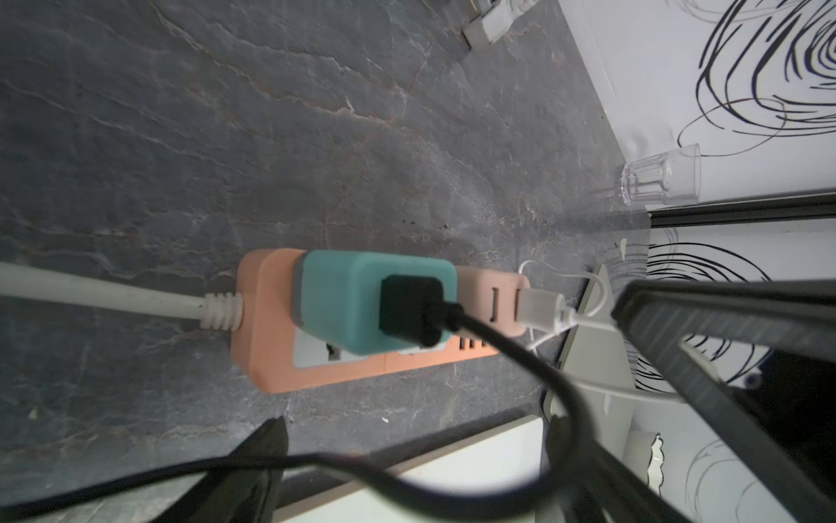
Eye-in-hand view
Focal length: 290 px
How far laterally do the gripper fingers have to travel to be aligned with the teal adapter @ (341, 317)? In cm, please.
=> left by 1.9 cm
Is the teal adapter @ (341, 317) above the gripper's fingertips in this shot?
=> yes
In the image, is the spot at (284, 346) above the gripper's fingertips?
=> yes
